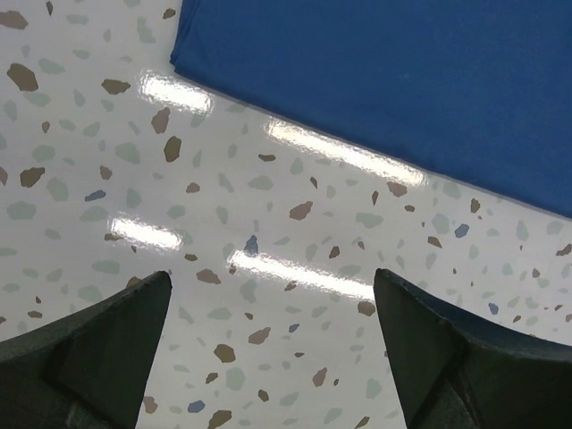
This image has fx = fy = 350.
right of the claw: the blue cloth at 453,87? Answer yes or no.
Yes.
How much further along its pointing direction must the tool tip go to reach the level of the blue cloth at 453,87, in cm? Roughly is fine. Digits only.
20
